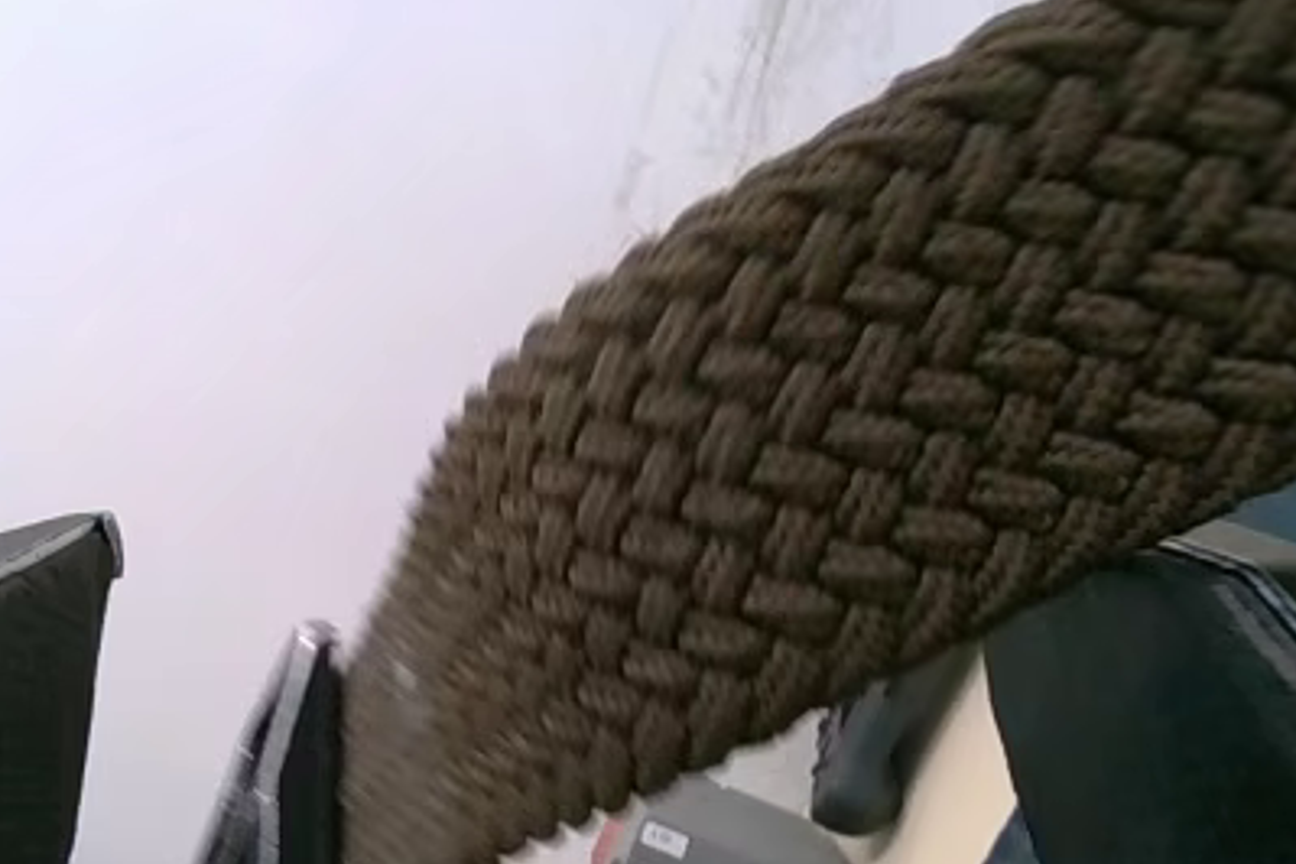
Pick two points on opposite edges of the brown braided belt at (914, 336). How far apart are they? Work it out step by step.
Actual size ≈ 2.7 cm
Edge pixels: (814, 140), (1044, 592)
Apparent size = √((1044 - 814)² + (592 - 140)²) = 507 px
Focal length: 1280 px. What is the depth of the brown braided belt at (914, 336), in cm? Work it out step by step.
Depth = focal length · actual size / apparent size = 1280 · 2.7 / 507 = 6.8 cm
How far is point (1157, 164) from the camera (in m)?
0.062
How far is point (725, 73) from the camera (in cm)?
62.5
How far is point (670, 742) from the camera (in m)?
0.077
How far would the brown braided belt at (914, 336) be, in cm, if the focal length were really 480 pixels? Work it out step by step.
Depth = focal length · actual size / apparent size = 480 · 2.7 / 507 = 2.6 cm
